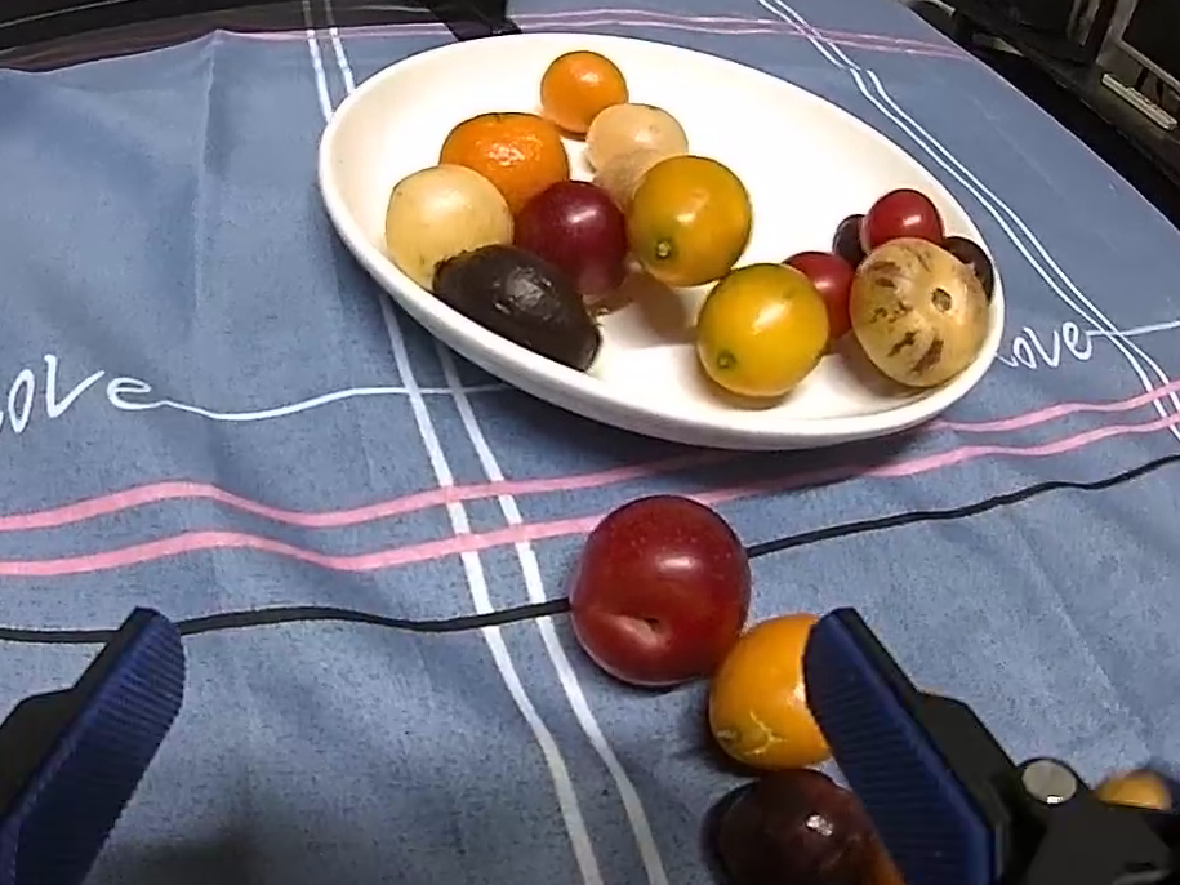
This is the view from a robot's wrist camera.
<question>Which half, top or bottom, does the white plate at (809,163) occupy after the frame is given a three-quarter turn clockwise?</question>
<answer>top</answer>
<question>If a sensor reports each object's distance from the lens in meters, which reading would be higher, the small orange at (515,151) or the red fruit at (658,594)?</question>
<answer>the small orange</answer>
